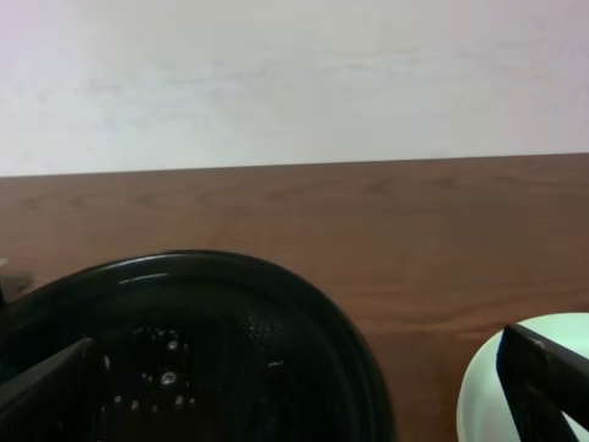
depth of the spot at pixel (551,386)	8 centimetres
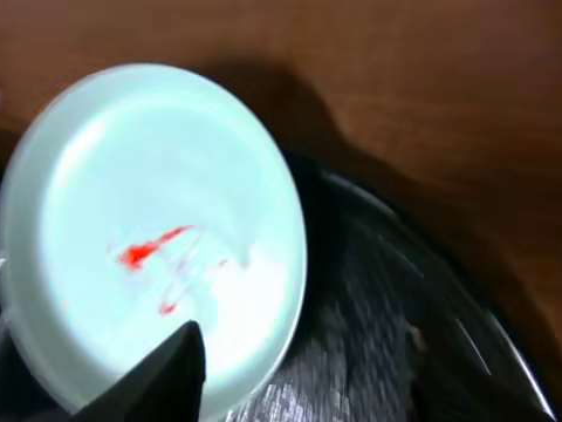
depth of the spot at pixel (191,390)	8 centimetres
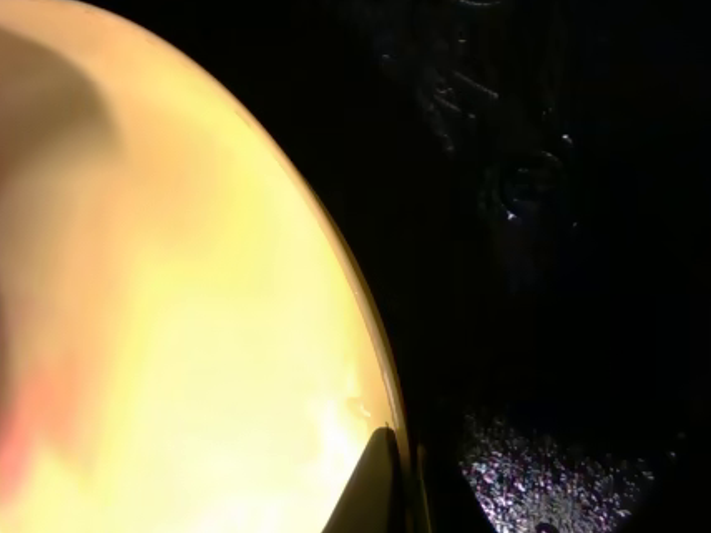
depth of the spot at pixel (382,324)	11 centimetres
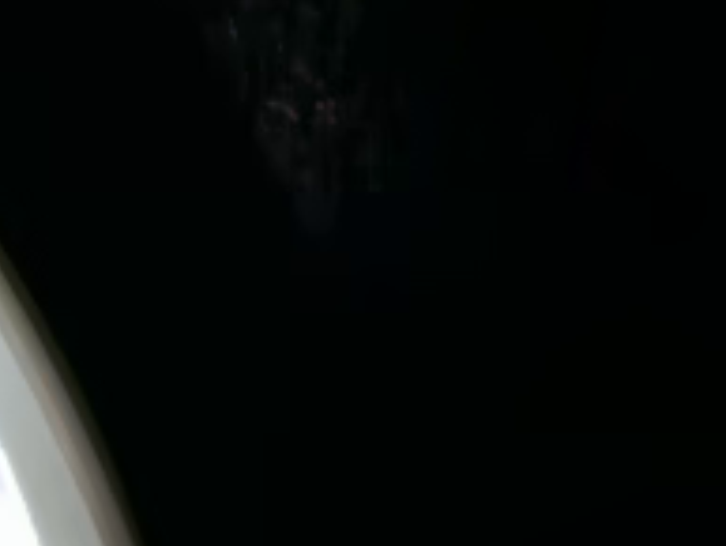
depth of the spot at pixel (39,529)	9 centimetres
